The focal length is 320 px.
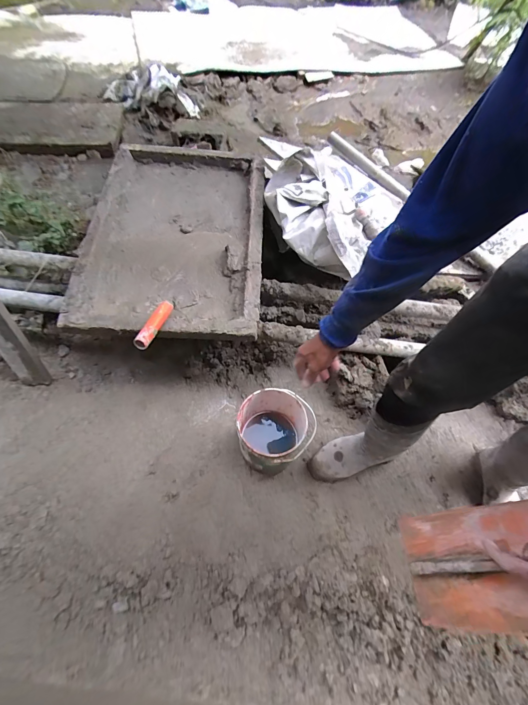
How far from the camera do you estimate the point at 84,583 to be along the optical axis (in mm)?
783

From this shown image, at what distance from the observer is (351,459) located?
0.856 m

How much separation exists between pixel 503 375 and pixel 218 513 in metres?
0.722

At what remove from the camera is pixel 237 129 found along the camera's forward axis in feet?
5.924

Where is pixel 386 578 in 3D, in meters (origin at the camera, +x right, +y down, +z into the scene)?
(0.308, 0.569, 0.805)

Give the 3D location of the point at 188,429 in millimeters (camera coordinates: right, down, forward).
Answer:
(-228, 231, 960)

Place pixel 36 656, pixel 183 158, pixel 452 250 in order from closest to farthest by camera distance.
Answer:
1. pixel 452 250
2. pixel 36 656
3. pixel 183 158

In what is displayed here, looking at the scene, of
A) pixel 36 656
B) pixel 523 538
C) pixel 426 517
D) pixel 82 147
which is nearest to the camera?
pixel 523 538

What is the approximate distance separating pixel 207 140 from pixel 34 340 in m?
1.254

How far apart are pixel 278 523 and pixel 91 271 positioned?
842 mm

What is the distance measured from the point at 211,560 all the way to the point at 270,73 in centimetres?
272.7

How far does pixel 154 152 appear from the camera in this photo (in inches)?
42.67

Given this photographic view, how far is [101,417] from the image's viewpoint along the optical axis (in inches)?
37.66

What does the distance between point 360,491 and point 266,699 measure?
0.501 metres

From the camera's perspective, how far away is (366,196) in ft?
3.296

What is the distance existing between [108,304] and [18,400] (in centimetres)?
42.9

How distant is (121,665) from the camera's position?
737mm

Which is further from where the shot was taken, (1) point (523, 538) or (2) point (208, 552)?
(2) point (208, 552)

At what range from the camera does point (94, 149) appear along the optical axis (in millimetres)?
1592

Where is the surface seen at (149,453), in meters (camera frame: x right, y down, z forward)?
(-0.330, 0.293, 0.923)

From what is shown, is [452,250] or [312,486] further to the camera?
[312,486]

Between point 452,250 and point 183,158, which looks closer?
point 452,250

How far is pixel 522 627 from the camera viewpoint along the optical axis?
0.433 meters
